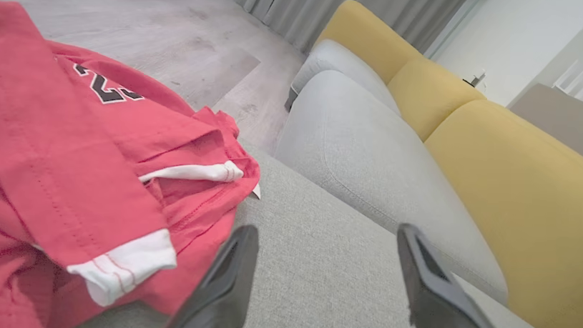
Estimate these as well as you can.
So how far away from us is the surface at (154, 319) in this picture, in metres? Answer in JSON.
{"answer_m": 0.18}
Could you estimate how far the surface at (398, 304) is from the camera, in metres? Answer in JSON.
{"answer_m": 0.31}
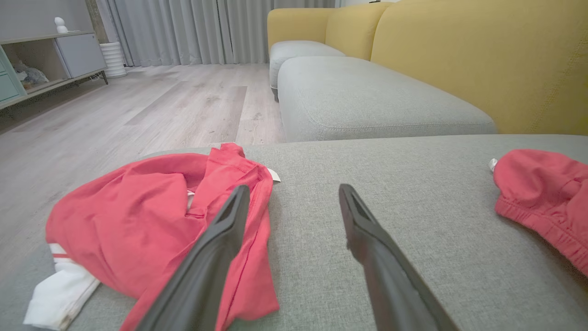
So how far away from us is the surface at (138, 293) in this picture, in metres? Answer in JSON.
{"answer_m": 0.15}
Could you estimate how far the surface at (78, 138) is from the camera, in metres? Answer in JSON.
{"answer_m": 1.25}
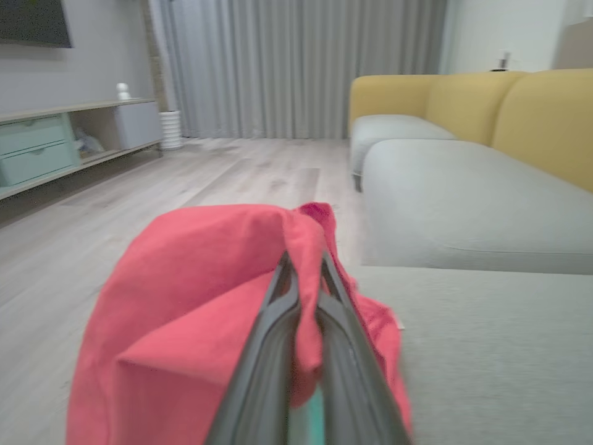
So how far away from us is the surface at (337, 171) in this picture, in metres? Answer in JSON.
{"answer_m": 2.32}
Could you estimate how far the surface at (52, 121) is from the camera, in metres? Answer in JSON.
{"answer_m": 1.74}
